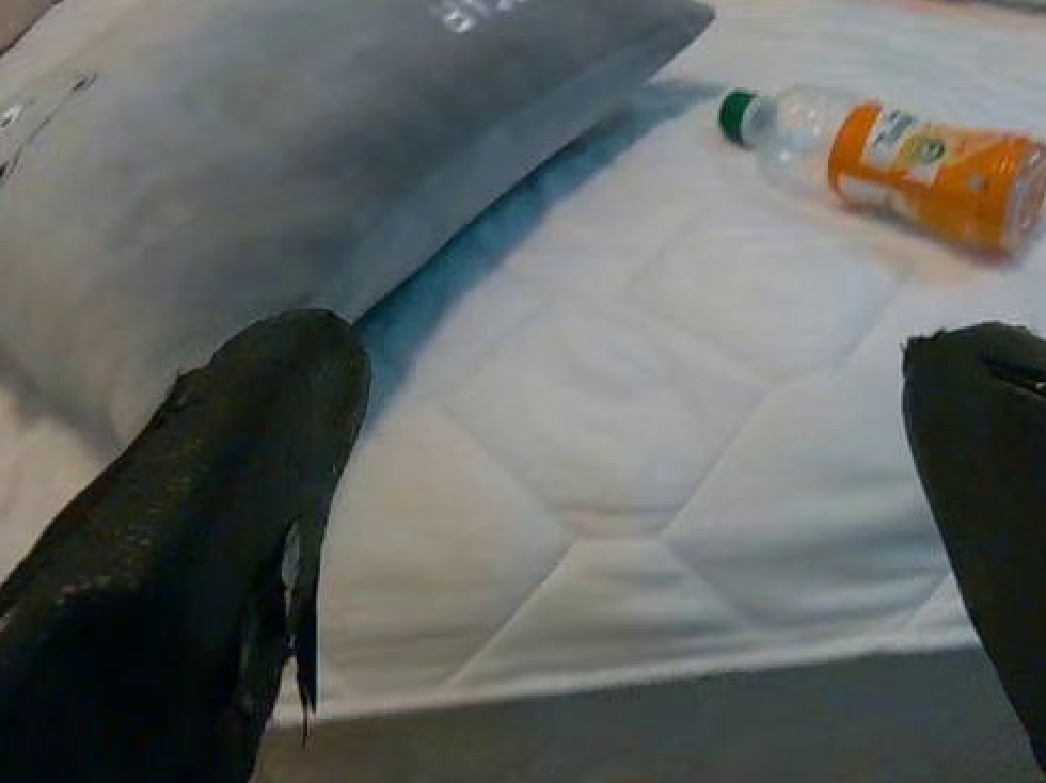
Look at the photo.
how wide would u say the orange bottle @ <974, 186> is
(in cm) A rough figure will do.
5 centimetres wide.
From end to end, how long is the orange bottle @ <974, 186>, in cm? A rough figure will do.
Around 18 centimetres, longest side.
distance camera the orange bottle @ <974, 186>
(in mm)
Estimated at 401 millimetres.
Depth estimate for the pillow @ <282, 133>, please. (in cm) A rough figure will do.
Depth: 36 centimetres.
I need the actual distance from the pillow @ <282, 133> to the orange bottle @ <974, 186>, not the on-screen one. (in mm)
Around 306 millimetres, point to point.
